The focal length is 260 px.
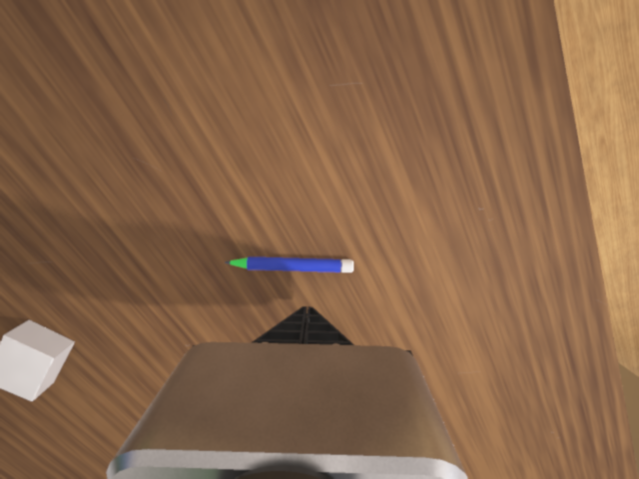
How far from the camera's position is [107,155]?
161mm

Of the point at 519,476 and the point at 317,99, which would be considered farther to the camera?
the point at 519,476

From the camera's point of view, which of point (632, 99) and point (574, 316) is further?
point (632, 99)

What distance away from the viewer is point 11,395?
0.738 ft

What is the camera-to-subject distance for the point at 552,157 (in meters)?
0.16

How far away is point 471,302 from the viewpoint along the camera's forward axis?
197 mm

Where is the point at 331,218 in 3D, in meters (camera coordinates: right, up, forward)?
(0.008, 0.014, 0.175)

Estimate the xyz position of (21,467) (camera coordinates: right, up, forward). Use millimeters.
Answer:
(-292, -223, 256)

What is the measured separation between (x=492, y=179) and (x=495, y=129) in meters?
0.03

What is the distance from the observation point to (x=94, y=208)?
0.17 metres

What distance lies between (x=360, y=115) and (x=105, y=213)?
6.94 inches

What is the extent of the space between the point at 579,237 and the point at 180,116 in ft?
0.89

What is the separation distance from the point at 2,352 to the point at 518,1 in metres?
0.39

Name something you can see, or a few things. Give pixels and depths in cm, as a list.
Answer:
- block [31,359]: 18.9 cm
- pen [294,264]: 17.6 cm

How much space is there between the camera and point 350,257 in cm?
18.4

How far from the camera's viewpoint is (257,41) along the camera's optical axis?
142 millimetres

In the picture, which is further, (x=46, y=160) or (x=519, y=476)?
(x=519, y=476)

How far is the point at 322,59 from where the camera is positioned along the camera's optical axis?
0.14 meters
